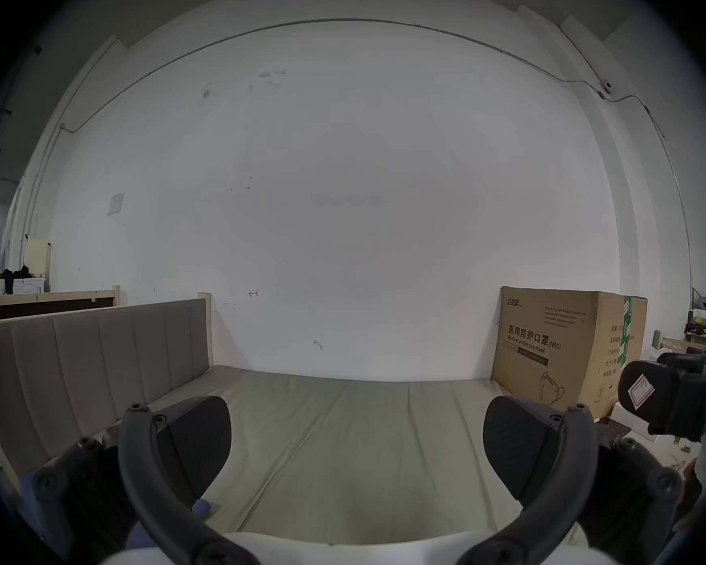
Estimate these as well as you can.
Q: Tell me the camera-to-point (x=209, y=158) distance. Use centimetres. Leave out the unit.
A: 107.5
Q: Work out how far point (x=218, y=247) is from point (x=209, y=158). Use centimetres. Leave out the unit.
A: 57.8
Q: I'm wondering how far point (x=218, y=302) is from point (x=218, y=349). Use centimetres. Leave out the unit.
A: 25.3
